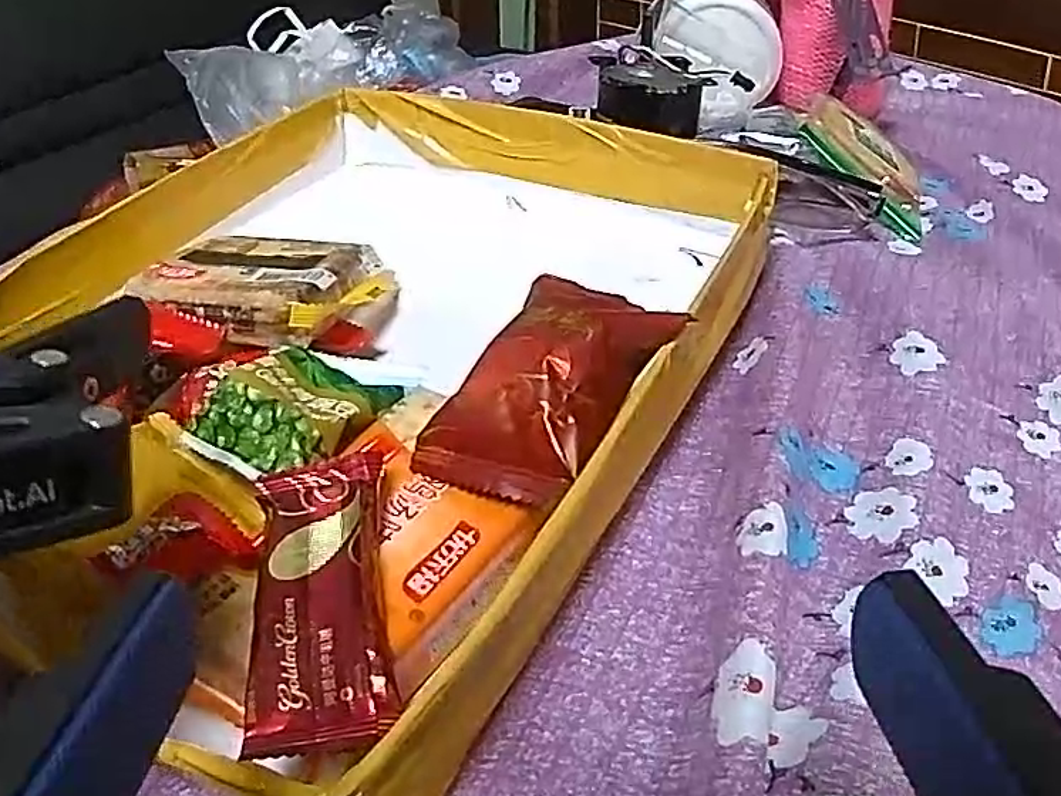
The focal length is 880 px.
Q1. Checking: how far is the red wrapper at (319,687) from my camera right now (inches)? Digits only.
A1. 7

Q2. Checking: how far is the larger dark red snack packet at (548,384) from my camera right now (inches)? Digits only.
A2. 9

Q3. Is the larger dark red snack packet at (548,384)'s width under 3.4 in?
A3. Yes.

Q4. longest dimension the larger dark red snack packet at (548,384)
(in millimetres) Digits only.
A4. 67

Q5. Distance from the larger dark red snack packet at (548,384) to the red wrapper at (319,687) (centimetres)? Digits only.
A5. 9

